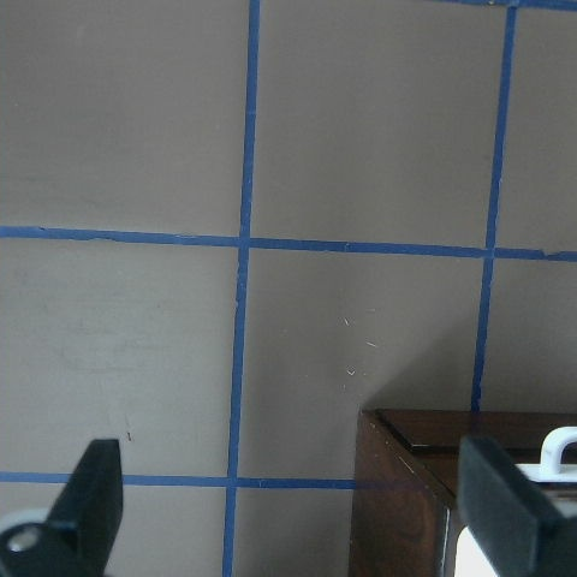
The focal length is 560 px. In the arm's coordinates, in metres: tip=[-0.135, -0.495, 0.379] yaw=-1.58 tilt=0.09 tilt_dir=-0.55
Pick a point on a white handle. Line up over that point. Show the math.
White handle: pixel (548, 471)
Going straight down, the gripper lands at: (239, 337)
Error right in the image ≈ 0.224 m
Error up in the image ≈ -0.088 m
Image right, in the arm's axes = (cos(yaw), sin(yaw)) = (cos(-1.58), sin(-1.58)) = (-0.009, -1.000)
Image up, in the arm's axes = (-sin(yaw), cos(yaw)) = (1.000, -0.009)
Move = error right × image right + error up × image up = 0.224 × (-0.009, -1.000) + (-0.088) × (1.000, -0.009) = (-0.090, -0.223) m
Target = tip + move = (-0.135, -0.495) + (-0.090, -0.223) = (-0.225, -0.718) m
Length of the move = √((-0.090)² + (-0.223)²) = 0.240 m
Lined up before moving (within 0.02 m)? 0.240 ≥ 0.02, so no
